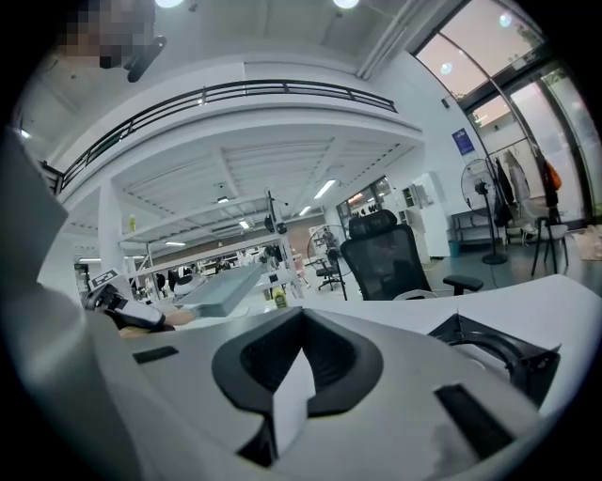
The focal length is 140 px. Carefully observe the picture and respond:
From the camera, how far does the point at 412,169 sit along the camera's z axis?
8.817 ft

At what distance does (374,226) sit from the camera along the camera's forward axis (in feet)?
3.03

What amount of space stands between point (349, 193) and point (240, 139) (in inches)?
165.63

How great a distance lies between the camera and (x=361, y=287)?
2.727 feet

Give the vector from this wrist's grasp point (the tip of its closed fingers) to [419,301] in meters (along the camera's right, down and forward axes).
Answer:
(0.406, 0.170, 0.266)

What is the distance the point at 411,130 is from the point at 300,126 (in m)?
2.47

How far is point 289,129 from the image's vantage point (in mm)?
1526

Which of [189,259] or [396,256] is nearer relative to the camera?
[396,256]

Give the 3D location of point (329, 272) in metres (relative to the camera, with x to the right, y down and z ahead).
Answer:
(0.676, 0.896, 3.292)

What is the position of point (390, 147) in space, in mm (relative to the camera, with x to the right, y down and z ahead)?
(2235, -2224, 2846)

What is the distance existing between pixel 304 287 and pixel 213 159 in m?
3.73

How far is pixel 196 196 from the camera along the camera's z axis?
275.2 centimetres

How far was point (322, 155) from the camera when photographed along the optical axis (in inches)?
109.27

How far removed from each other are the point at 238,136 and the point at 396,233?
75.45 inches

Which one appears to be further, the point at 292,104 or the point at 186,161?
the point at 186,161

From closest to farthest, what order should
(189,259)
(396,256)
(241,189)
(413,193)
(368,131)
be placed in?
(396,256), (189,259), (368,131), (413,193), (241,189)

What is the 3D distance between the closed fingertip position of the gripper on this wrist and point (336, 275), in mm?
3832

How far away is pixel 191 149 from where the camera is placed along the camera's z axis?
1.31m

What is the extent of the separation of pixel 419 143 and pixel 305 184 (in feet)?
10.17

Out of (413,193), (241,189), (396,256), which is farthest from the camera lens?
(241,189)

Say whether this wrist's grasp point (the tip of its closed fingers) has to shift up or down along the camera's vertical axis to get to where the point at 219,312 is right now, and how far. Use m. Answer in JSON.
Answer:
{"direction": "down", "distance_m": 0.088}

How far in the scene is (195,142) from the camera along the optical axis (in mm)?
1224

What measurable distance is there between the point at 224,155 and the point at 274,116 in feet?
3.54

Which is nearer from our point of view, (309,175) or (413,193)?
(413,193)

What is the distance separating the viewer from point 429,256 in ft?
7.87

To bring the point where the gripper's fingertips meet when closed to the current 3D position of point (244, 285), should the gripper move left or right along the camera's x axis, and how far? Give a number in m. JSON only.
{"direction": "left", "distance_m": 0.121}

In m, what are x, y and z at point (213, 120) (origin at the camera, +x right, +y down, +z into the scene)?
(-1.048, -1.366, 1.231)
